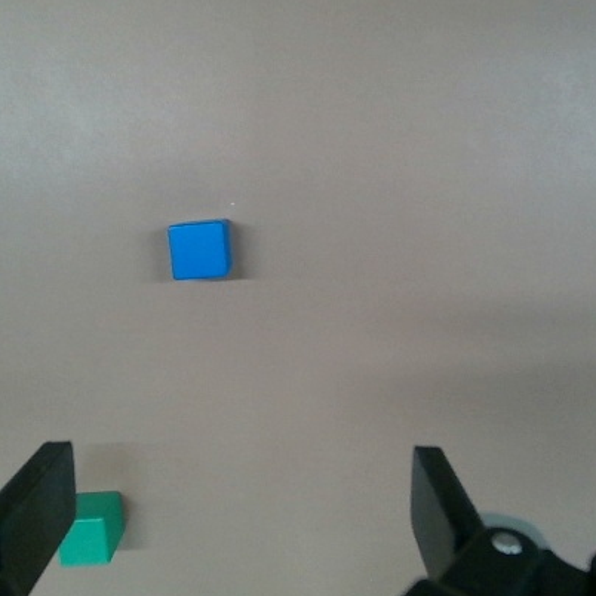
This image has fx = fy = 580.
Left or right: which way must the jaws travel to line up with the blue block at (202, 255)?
left

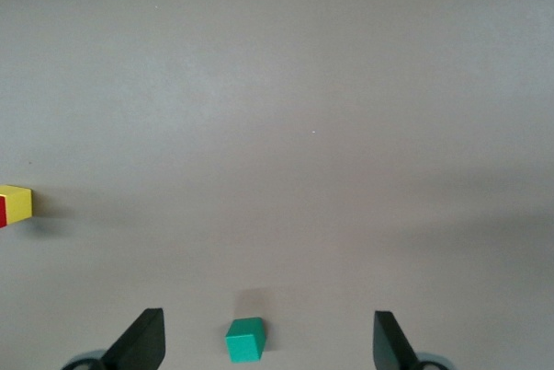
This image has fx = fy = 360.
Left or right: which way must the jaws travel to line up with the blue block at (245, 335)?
left

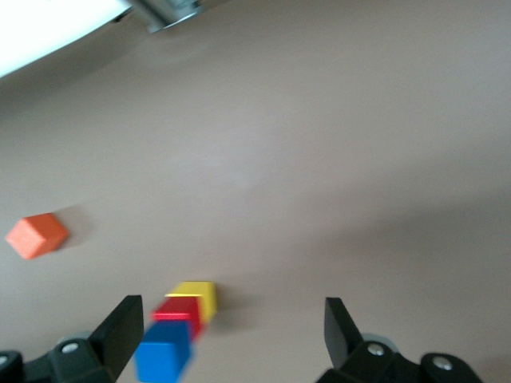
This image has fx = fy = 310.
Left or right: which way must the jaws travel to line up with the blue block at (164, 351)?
left

